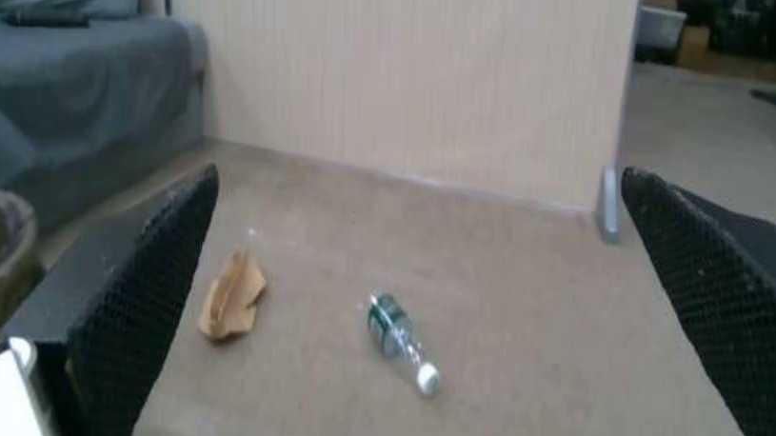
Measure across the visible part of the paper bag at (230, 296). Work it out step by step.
Real size ≈ 8.0 cm
Opposite edges: (210, 289), (256, 305)
Size in pixels = √((256 − 210)² + (305 − 289)²) = 49 px
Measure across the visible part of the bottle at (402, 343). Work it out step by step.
Real size ≈ 5.6 cm
Opposite edges: (384, 354), (416, 336)
Size in pixels = √((416 − 384)² + (354 − 336)²) = 37 px
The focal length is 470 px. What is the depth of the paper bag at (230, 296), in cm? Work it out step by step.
Depth = focal length × real size ÷ size in pixels = 470 × 8.0 ÷ 49 = 76.7 cm
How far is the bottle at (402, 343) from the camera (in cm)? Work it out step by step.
Depth = focal length × real size ÷ size in pixels = 470 × 5.6 ÷ 37 = 71.1 cm
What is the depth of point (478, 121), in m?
1.268
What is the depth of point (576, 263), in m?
1.013
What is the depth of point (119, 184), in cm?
113.5
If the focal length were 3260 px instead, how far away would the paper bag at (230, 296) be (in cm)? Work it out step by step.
Depth = focal length × real size ÷ size in pixels = 3260 × 8.0 ÷ 49 = 532.2 cm
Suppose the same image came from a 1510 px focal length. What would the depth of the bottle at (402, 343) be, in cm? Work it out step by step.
Depth = focal length × real size ÷ size in pixels = 1510 × 5.6 ÷ 37 = 228.5 cm
